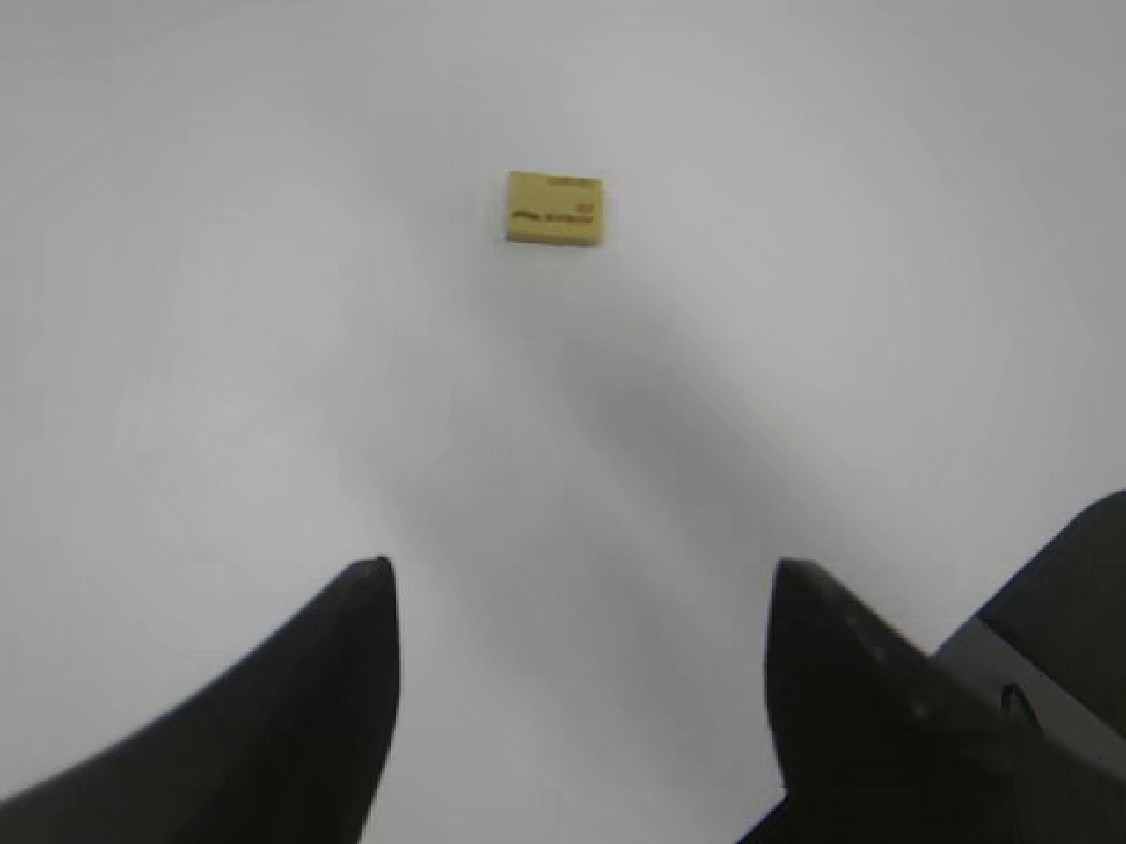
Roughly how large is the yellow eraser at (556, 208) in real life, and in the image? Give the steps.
True size ≈ 3.1 cm
Opposite edges: (509, 207), (603, 210)
Size in the image = √((603 - 509)² + (210 - 207)²) = 94 px
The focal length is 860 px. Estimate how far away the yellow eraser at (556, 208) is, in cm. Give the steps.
Distance = focal length · true size / size in the image = 860 · 3.1 / 94 = 28.4 cm
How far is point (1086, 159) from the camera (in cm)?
31.6
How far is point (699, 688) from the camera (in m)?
0.294
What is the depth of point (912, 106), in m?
0.313
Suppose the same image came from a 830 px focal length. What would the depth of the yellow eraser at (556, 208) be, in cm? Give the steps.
Distance = focal length · true size / size in the image = 830 · 3.1 / 94 = 27.4 cm
